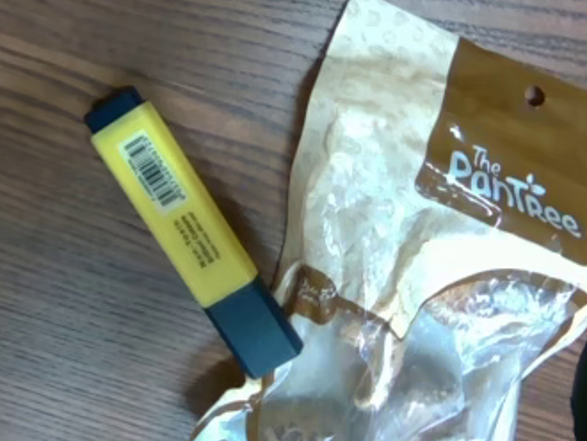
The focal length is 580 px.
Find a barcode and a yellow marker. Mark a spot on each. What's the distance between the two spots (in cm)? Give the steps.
Barcode: pixel (152, 171), depth ≈ 20.4 cm
Yellow marker: pixel (132, 137), depth ≈ 20.3 cm
Offset in the image plane ≈ 1.4 cm
Depth offset = 20.4 − 20.3 = 0.1 cm
Straight-line distance = √(offset in the image plane² + depth offset²) = √(1.4² + 0.1²) = 1.4 cm
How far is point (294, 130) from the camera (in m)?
0.22
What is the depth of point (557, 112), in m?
0.21
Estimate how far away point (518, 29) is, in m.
0.21
